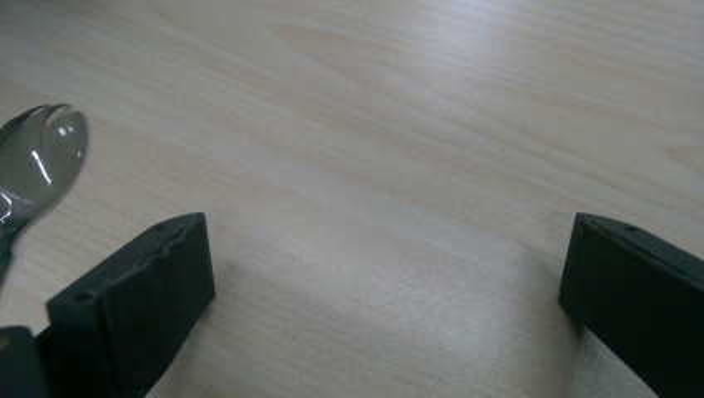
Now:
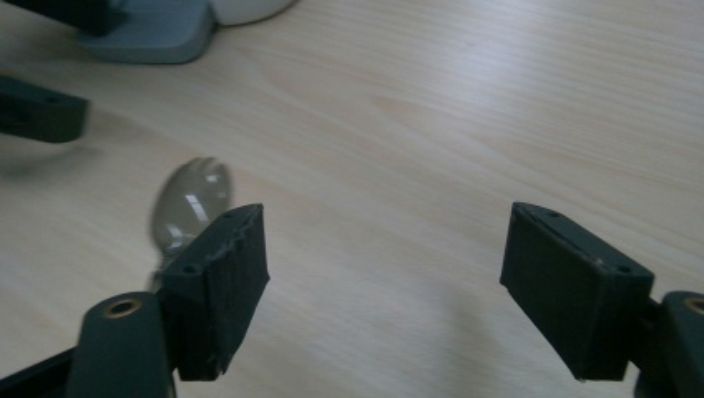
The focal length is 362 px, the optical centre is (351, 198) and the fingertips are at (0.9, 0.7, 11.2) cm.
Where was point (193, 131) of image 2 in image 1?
[43, 72]
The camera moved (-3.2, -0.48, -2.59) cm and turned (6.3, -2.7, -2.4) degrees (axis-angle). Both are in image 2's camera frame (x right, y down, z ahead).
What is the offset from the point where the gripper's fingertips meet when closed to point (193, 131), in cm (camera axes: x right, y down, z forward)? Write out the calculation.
Same point in image 1: (43, 72)
Lens distortion: small
Without the rotation = (43, 72) rotated by (-6.3, 2.7, 2.4) degrees = (85, 107)
Parallax in x = 85 - 193 = -108 px
Pixels from centre = 85 - 351 = -266 px
Depth = (focal length * move right - pixels from centre * move ahead) / parallax = (362 * (-3.2) - (-266) * (-2.59)) / (-108) = (-1158.4 - 688.94) / (-108) = -1847.34 / (-108) = 17.1 cm
Right of the camera = (x - centre x) * depth / focal length = (193 - 351) * 17.1 / 362 = -7.5 cm
Down from the camera = (y - centre y) * depth / focal length = (131 - 198) * 17.1 / 362 = -3.2 cm
Offset = (right, down, depth) - fingertips = (-7.5, -3.2, 17.1) - (0.9, 0.7, 11.2) = (-8.4, -3.9, 5.9) cm
Is that point where the fingertips would close? no
